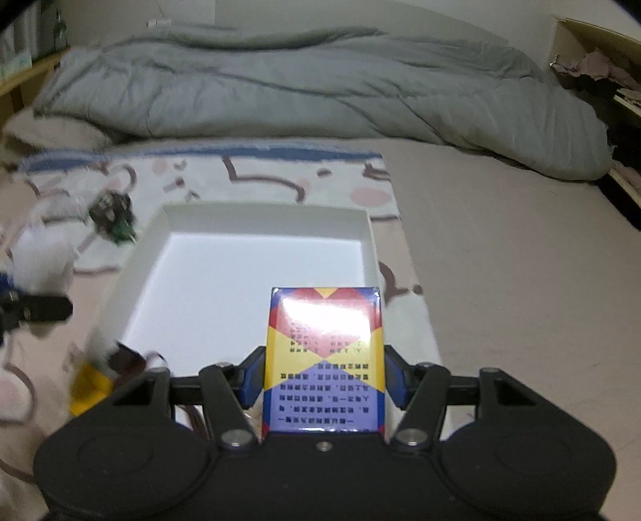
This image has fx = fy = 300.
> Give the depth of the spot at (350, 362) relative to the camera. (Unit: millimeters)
about 124mm
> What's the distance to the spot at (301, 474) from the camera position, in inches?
about 1.8in
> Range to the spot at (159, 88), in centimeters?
about 54.9cm
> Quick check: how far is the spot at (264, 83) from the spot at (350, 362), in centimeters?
about 68.3cm
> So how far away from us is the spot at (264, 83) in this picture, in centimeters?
about 57.5cm
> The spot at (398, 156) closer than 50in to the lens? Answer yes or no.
yes
